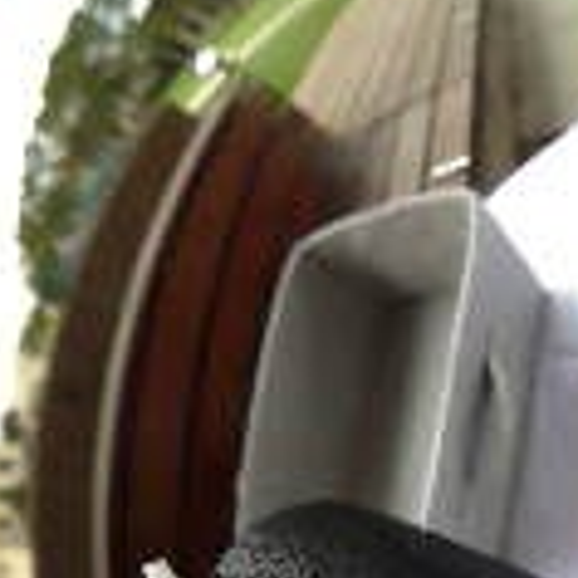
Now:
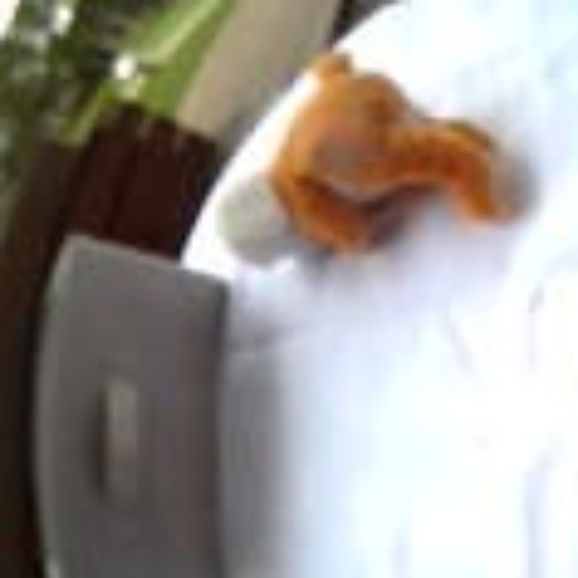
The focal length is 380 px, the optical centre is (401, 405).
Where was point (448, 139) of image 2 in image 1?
out of view
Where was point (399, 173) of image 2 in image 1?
out of view
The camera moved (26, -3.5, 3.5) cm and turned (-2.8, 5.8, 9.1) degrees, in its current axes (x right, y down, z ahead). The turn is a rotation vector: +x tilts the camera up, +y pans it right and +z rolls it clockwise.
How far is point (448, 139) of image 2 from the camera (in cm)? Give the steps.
Match in image 1: out of view, so can't triangulate
Estimated depth ≈ 15.7 cm
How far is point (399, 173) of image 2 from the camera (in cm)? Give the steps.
Match in image 1: out of view, so can't triangulate
Estimated depth ≈ 16.6 cm
